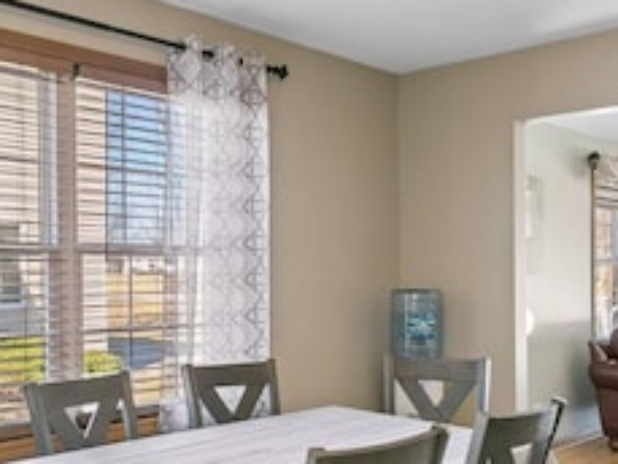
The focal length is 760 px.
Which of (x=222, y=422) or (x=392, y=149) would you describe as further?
(x=392, y=149)

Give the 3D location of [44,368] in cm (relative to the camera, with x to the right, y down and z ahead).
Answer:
(-107, 55, 294)

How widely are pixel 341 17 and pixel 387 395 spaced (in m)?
2.21

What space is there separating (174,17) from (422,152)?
1.87 metres

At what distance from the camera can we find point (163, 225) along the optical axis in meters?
3.37

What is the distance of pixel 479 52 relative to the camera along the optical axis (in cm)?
442

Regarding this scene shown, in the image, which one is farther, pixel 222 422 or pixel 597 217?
pixel 597 217

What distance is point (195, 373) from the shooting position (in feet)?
9.98

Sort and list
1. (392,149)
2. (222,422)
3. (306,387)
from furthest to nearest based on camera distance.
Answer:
1. (392,149)
2. (306,387)
3. (222,422)

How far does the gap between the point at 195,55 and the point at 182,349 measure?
1.34m

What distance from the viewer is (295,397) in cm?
402

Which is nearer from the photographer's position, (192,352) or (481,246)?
(192,352)

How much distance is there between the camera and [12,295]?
2856 mm

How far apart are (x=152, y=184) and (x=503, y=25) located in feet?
6.31

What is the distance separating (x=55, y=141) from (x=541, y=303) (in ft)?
13.8

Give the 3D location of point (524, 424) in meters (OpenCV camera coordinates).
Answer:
(0.56, 0.52, 2.06)

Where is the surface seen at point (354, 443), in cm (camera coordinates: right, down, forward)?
(15, 73, 259)

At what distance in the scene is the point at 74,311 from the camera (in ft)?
10.0

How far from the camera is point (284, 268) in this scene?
4.01 m

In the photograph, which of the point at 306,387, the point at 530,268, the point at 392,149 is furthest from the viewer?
the point at 530,268

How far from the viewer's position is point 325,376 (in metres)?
4.22

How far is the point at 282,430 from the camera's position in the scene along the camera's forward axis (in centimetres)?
279

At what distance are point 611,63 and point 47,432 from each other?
10.6ft
